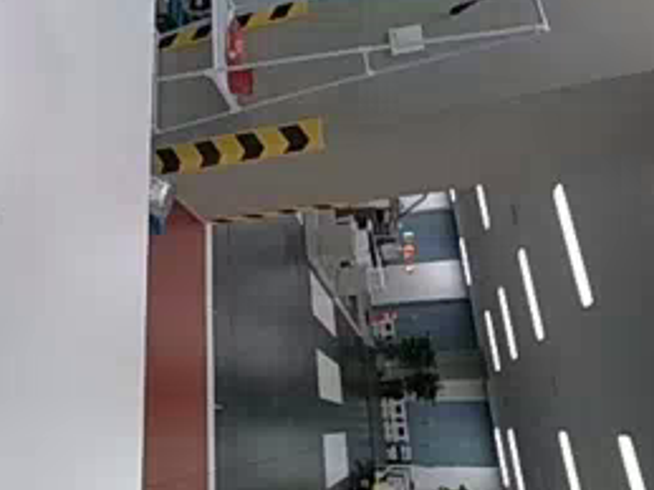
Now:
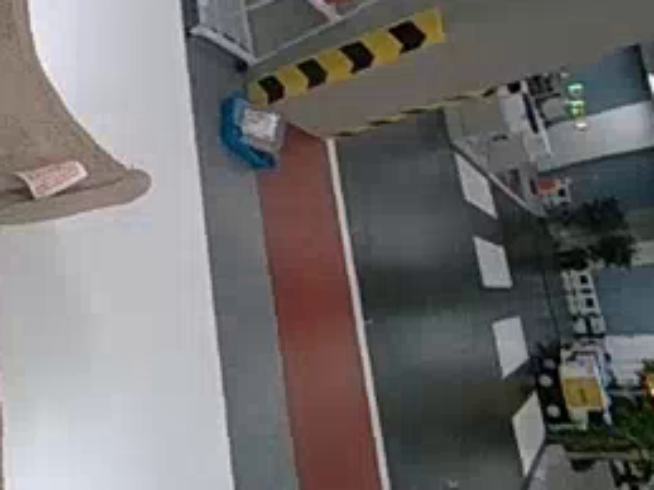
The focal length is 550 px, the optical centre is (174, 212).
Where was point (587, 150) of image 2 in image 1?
[410, 292]
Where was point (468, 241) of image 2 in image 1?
[311, 353]
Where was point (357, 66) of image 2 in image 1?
[247, 155]
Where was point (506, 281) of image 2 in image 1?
[338, 398]
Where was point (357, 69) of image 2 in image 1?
[246, 157]
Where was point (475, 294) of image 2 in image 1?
[312, 406]
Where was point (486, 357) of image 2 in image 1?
[315, 467]
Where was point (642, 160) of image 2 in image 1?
[450, 308]
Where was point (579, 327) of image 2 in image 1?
[391, 453]
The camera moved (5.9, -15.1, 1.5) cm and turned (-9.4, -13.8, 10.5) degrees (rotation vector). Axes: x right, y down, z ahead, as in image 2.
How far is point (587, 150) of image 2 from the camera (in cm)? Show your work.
In image 1: (410, 292)
Lens distortion: small
Without the rotation = (410, 292) rotated by (9.4, 13.8, -10.5) degrees = (591, 142)
Shift in y = 142 - 150 = -8 px, too small to triangulate
Depth: about 1275.5 cm
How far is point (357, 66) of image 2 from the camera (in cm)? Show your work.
In image 1: (247, 155)
Lens distortion: small
Without the rotation = (247, 155) rotated by (9.4, 13.8, -10.5) degrees = (372, 28)
Shift in y = 28 - 66 = -38 px
Pixels from centre = 28 - 212 = -184 px
Depth = (focal length * move down - pixels from centre * move ahead) / shift = (550 * (-15.1) - (-184) * 1.5) / (-38) = (-8305 - (-276)) / (-38) = -8029 / (-38) = 211.3 cm
